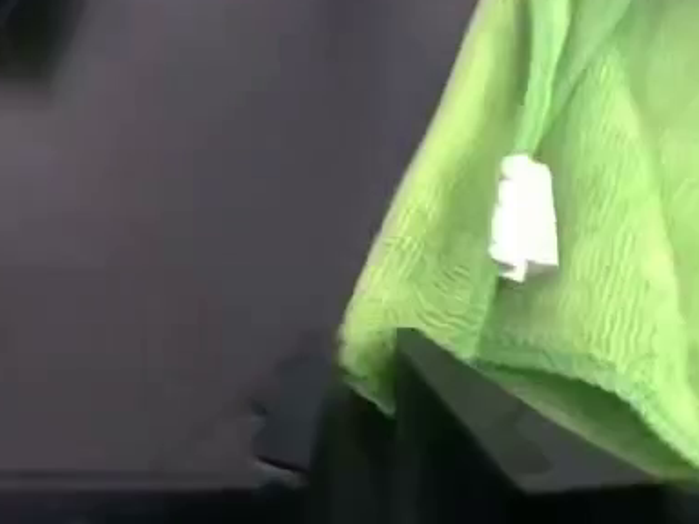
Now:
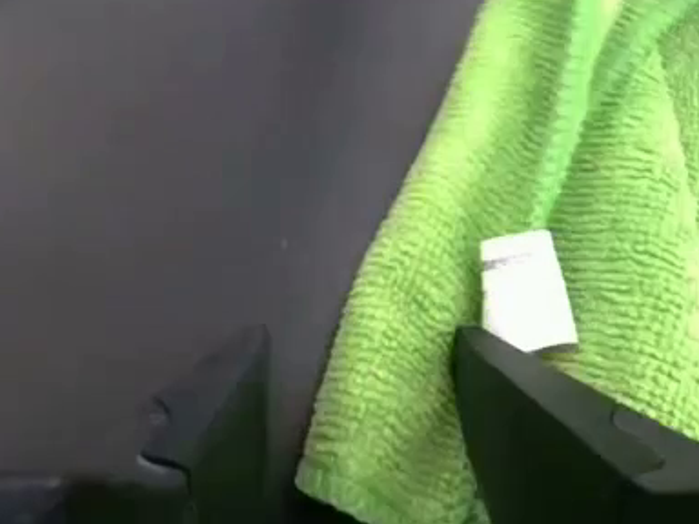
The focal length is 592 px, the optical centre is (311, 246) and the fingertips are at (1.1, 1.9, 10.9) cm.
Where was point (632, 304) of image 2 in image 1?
[601, 250]
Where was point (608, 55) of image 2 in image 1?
[567, 56]
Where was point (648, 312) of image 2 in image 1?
[614, 257]
